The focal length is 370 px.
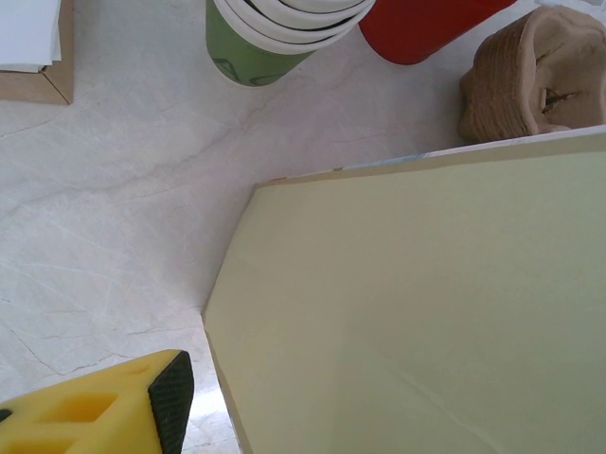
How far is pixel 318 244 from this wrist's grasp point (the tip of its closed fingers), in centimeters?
5.5

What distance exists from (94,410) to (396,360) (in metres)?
0.061

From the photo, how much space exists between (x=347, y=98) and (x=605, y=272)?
0.949 feet

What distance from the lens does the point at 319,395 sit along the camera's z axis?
0.323 ft

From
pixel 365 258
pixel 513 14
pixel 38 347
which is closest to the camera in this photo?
pixel 365 258

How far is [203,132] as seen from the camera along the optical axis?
277mm

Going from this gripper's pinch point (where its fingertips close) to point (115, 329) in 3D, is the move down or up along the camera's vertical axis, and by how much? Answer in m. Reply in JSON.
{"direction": "down", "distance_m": 0.037}

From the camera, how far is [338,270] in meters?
0.117

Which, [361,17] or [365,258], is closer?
[365,258]

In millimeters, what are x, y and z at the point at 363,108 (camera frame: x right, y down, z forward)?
(57, -104, 321)

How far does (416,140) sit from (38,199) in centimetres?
30.3

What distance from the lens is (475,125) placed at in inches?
12.23

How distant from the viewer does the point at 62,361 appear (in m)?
0.252

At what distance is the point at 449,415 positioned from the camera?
64 mm

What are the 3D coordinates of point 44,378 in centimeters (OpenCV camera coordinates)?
(-17.1, 10.2, 24.8)

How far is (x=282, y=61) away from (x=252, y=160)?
0.298 ft

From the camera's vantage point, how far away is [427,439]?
0.066 metres

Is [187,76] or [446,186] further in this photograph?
[187,76]

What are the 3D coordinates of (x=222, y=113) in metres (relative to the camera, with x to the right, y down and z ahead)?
(-0.057, -0.087, 0.282)

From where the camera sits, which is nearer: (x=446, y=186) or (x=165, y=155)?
(x=446, y=186)

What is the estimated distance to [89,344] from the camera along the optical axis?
25.7cm

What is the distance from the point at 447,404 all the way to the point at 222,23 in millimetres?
202

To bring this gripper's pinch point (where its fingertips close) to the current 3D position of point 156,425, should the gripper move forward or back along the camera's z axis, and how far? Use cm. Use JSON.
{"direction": "back", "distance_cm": 2.1}

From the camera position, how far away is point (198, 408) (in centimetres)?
28.4

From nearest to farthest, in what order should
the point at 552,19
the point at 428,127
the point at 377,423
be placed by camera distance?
1. the point at 377,423
2. the point at 552,19
3. the point at 428,127

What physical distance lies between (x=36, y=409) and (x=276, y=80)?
0.910 feet

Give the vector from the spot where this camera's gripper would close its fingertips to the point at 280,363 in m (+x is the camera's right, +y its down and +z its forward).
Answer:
(-0.007, 0.011, 0.033)
